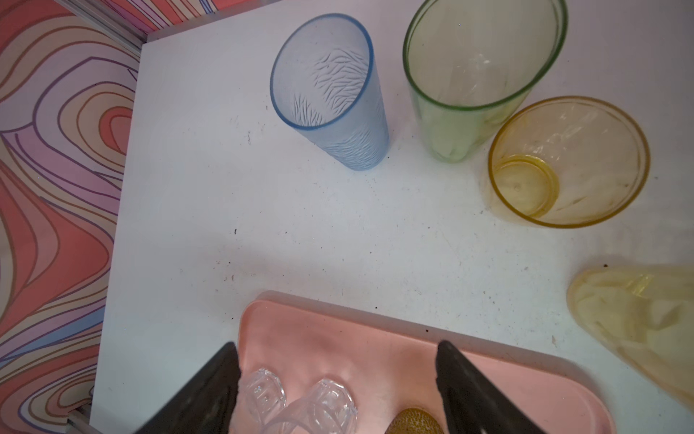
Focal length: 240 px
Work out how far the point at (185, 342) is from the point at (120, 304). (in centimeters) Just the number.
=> 17.6
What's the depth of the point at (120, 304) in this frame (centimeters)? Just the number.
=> 45.0
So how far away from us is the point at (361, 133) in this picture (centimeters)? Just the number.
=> 20.2
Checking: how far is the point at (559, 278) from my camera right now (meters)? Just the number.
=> 0.225
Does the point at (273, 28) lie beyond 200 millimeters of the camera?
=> Yes
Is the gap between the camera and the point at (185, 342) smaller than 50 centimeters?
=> Yes
